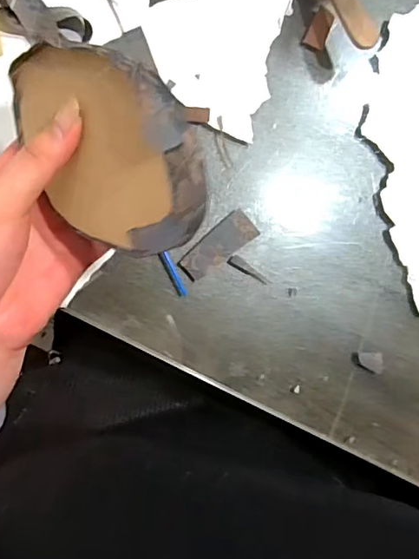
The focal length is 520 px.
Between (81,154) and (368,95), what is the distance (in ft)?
0.783

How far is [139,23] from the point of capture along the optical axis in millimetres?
359

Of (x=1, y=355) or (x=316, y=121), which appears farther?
(x=316, y=121)

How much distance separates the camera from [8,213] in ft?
0.840

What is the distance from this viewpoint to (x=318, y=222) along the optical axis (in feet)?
1.290

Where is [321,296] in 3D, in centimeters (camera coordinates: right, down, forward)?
(8.5, 1.3, 39.7)

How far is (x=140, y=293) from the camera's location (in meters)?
0.372

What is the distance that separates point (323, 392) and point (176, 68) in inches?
10.30

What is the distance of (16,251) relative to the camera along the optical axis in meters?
0.266

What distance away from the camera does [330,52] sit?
1.282 feet

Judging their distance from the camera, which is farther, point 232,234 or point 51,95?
point 232,234

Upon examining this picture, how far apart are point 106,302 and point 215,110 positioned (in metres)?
0.158

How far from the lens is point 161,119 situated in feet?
0.768

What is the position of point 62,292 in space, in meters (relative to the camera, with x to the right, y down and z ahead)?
(-0.085, 0.007, 0.302)

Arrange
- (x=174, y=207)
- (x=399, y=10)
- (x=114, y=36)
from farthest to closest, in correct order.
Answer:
(x=399, y=10) → (x=114, y=36) → (x=174, y=207)

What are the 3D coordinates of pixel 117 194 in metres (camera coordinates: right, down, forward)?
(-0.046, -0.043, 0.260)

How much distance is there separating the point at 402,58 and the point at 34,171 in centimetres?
29.7

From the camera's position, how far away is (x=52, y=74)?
261 mm

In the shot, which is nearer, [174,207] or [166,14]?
[174,207]

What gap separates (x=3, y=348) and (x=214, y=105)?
0.719ft

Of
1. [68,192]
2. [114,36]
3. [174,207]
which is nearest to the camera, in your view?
[174,207]

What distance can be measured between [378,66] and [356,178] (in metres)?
0.087

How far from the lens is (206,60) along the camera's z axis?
37.2cm
